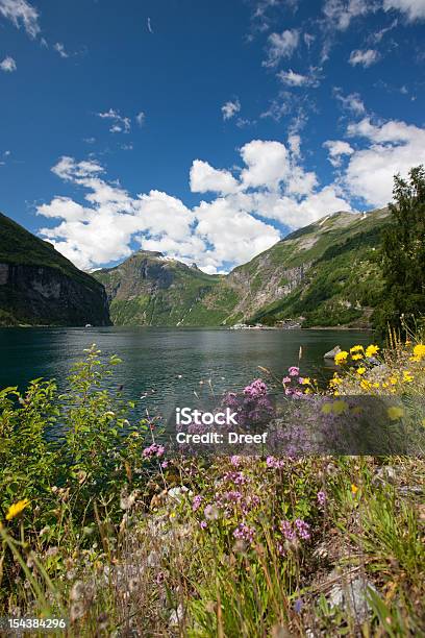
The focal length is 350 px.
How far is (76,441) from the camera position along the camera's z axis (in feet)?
24.2

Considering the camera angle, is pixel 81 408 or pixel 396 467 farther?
pixel 81 408

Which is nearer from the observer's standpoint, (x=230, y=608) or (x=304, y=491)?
(x=230, y=608)

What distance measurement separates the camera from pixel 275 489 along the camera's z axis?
13.1ft

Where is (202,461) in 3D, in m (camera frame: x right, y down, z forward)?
(-0.16, 2.30, 5.63)

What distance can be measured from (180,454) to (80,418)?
114 inches

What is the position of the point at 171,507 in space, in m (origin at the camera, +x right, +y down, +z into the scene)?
(-0.47, 2.16, 4.00)

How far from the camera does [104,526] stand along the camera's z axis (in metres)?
2.35

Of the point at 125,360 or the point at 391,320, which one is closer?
the point at 391,320

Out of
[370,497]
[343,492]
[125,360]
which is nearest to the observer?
[370,497]

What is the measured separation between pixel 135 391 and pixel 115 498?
3073 cm

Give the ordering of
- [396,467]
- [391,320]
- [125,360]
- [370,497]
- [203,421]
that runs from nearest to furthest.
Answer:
[370,497] → [396,467] → [203,421] → [391,320] → [125,360]

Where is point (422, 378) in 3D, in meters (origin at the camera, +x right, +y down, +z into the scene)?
(3.67, 1.05, 6.09)

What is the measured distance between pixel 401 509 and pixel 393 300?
2658 cm

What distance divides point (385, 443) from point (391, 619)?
3.76 meters

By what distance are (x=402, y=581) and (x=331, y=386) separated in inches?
352

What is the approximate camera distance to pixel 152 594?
10.8ft

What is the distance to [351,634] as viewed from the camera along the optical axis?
1.57m

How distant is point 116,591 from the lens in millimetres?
2818

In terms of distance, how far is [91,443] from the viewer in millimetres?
7246

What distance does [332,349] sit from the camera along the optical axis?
243 ft

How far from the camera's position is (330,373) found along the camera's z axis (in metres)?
46.3

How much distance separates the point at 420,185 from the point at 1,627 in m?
34.9
